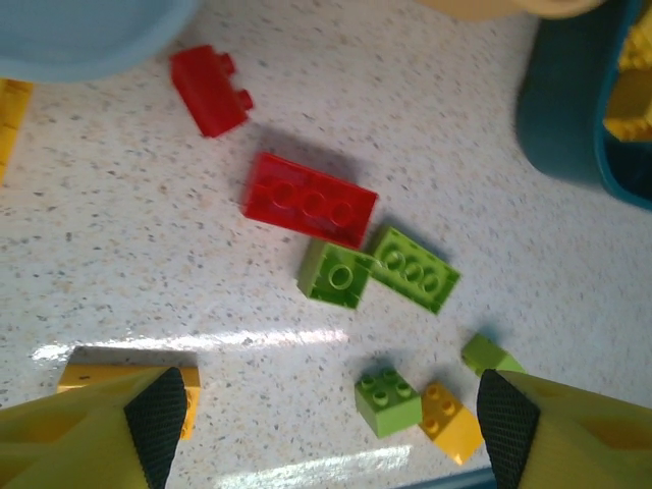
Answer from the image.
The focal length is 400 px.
the on-screen vertical direction for getting the flat red brick at pixel <310, 202> to the small red brick at pixel <208, 89> is up
Carrying the green brick at pixel <334, 273> to the small red brick at pixel <208, 89> means a horizontal move to the left in the frame.
Best lateral move for the gripper to line up with the flat red brick at pixel <310, 202>: left.
Vertical direction in the photo, the green brick at pixel <334, 273> to the small red brick at pixel <208, 89>: up.
